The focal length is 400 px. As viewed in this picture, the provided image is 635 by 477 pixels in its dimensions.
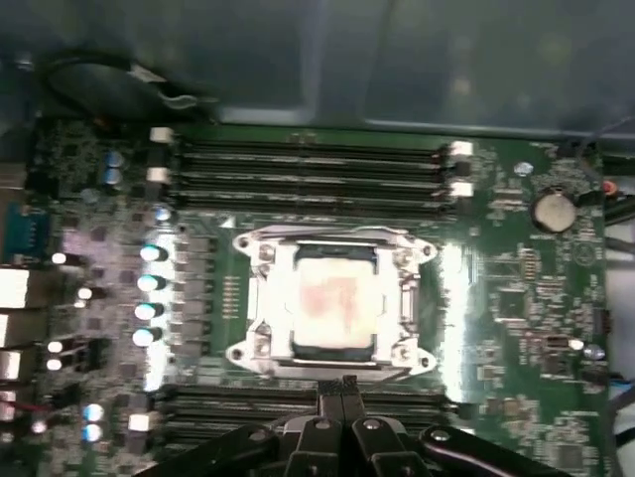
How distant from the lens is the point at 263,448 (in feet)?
0.32

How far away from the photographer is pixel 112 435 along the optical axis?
0.625ft

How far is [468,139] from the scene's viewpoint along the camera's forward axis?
0.21 meters

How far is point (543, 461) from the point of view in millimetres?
194

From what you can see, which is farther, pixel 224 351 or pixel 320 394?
pixel 224 351

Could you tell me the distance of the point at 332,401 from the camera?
135 mm

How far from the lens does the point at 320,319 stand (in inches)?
7.53

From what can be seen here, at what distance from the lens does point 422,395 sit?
19.4 cm

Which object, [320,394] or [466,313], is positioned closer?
[320,394]

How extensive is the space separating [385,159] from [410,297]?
0.07 metres

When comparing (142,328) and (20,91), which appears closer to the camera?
(20,91)

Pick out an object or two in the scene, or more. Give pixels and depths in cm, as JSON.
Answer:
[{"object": "round coin battery", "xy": [553, 209], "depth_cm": 20.2}, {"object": "green motherboard", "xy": [506, 299], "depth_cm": 20.2}, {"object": "cpu cover", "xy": [260, 299], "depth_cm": 19.5}]

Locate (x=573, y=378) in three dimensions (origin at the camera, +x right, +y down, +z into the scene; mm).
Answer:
(132, 69, 199)

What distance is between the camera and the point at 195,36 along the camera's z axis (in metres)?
0.14

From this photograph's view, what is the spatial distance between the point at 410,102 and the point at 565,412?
0.17 meters

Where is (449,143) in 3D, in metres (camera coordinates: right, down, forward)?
(0.067, -0.049, 0.195)

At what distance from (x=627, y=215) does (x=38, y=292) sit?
307 mm

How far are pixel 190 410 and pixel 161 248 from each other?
8.0 cm
